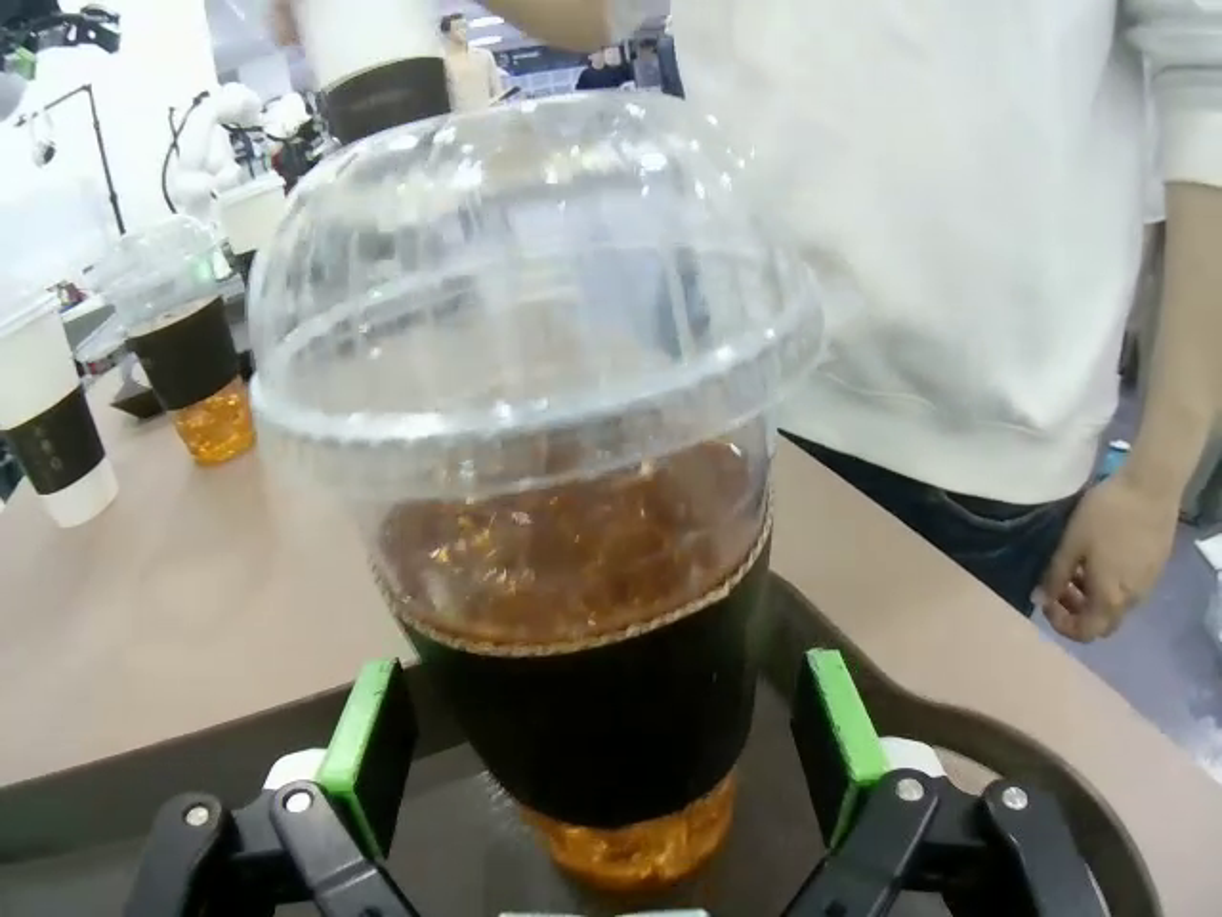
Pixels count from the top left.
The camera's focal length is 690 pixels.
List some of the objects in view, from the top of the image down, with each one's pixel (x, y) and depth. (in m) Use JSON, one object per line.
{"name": "clear plastic cup", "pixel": [161, 283], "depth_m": 0.360}
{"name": "clear plastic cup", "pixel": [539, 356], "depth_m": 0.078}
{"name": "dark gray tray", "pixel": [71, 841], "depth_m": 0.176}

